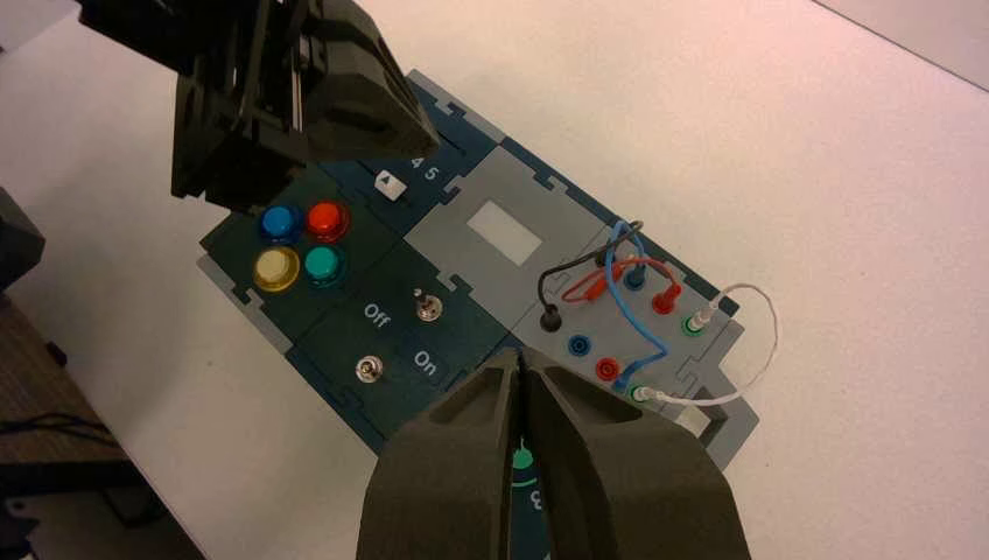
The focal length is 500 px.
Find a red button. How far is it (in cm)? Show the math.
Pixel: (328, 221)
Opposite edges: (307, 222), (349, 222)
Apparent size = 349 - 307 = 42 px
Actual size ≈ 2.8 cm
Depth = focal length * actual size / apparent size = 500 * 2.8 / 42 = 33.3 cm
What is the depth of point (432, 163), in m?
0.358
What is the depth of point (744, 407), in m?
0.291
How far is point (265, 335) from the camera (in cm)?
32.4
